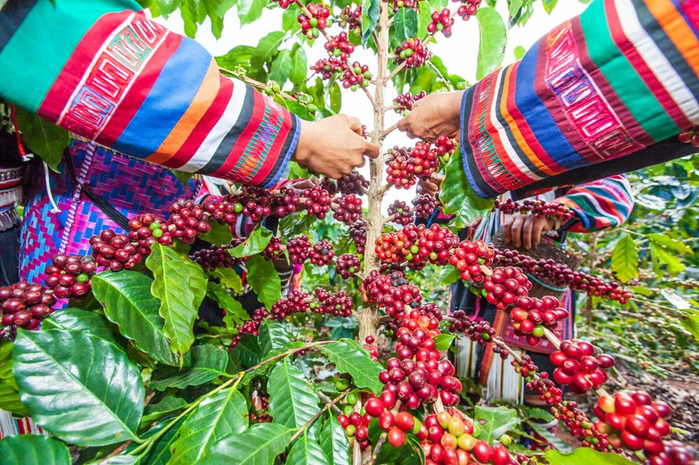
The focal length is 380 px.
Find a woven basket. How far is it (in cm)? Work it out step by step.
Location: (545, 254)
Edge pixels: (498, 231), (567, 288)
Span in the image = sqrt((567 - 498)^2 + (288 - 231)^2) = 89 px
True span: about 26.2 cm
Distance from the camera = focal length * true span / span in the image = 380 * 26.2 / 89 = 111.9 cm
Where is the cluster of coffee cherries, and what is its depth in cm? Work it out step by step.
Location: (563, 275)
Edge pixels: (494, 253), (630, 297)
Span in the image = sqrt((630 - 494)^2 + (297 - 253)^2) = 143 px
True span: about 29.8 cm
Distance from the camera = focal length * true span / span in the image = 380 * 29.8 / 143 = 79.2 cm
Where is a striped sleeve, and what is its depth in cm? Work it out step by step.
Location: (599, 204)
Edge pixels: (561, 228), (630, 192)
Span in the image = sqrt((630 - 561)^2 + (228 - 192)^2) = 78 px
True span: about 20.8 cm
Distance from the camera = focal length * true span / span in the image = 380 * 20.8 / 78 = 101.3 cm
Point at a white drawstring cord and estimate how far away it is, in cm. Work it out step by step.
Location: (49, 190)
Edge pixels: (42, 161), (55, 212)
Span in the image = sqrt((55 - 42)^2 + (212 - 161)^2) = 53 px
True span: about 9.5 cm
Distance from the camera = focal length * true span / span in the image = 380 * 9.5 / 53 = 68.1 cm
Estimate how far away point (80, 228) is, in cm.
71.2
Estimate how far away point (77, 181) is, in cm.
70.8
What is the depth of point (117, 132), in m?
0.51
